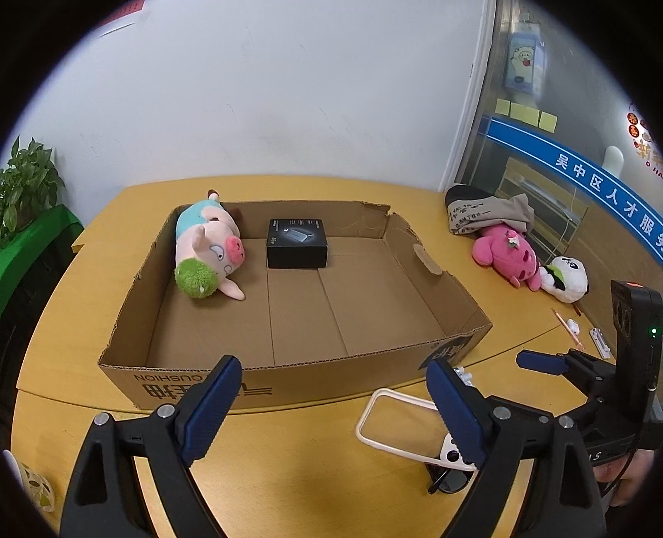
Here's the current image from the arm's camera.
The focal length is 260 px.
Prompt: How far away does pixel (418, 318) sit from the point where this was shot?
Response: I'd estimate 39.2 centimeters.

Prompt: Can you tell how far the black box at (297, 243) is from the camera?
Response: 41.1 centimeters, roughly.

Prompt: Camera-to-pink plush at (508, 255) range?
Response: The camera is 52.3 centimeters from the pink plush at (508, 255).

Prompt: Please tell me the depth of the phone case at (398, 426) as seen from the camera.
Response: Close to 25.9 centimeters.

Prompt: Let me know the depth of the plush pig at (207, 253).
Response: I'd estimate 30.5 centimeters.

